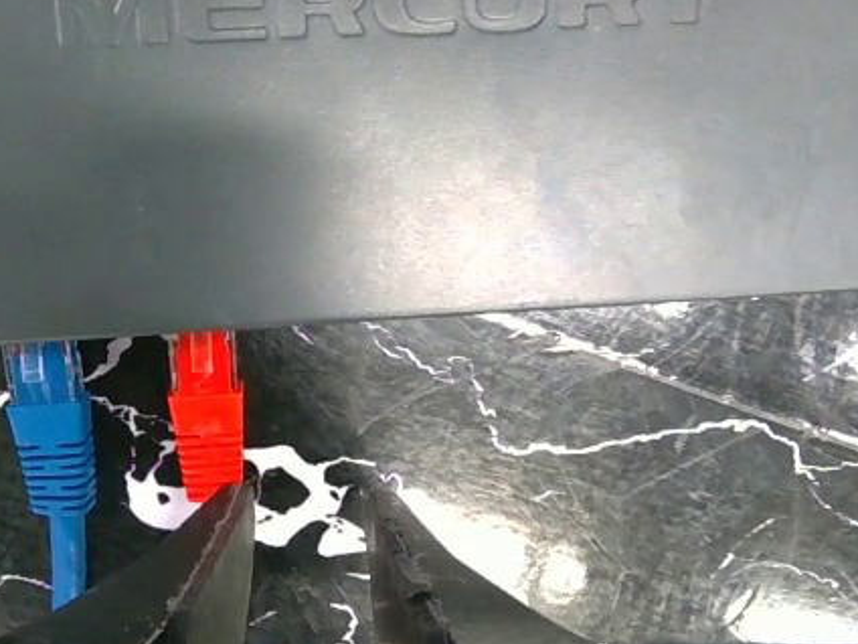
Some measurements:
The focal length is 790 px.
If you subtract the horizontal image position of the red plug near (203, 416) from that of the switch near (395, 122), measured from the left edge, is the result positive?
Yes.
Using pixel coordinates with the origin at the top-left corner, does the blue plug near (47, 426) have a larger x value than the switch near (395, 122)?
No.
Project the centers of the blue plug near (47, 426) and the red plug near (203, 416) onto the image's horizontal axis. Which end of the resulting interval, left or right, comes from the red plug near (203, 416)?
Right.
